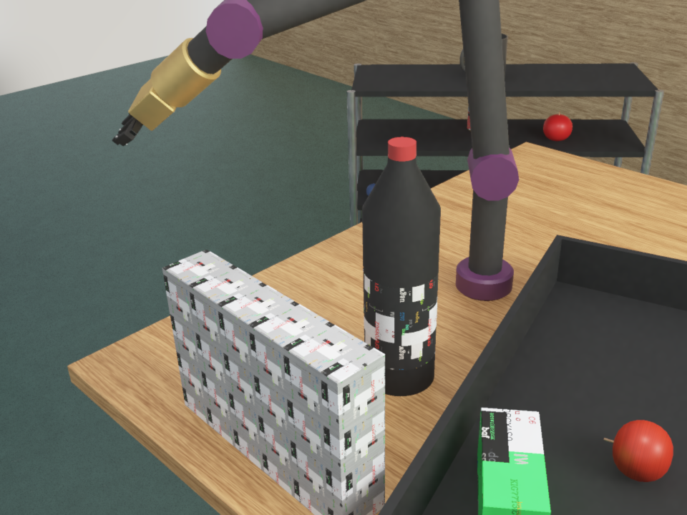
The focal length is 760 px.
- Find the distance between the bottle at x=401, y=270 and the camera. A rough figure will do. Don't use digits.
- eighty-three centimetres
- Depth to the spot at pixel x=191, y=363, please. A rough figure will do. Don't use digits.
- eighty-six centimetres
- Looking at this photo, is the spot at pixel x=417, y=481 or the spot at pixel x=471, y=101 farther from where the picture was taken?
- the spot at pixel x=471, y=101
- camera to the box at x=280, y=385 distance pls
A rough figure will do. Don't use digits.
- seventy-two centimetres
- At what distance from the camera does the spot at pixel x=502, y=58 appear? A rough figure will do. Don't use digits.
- ninety-six centimetres
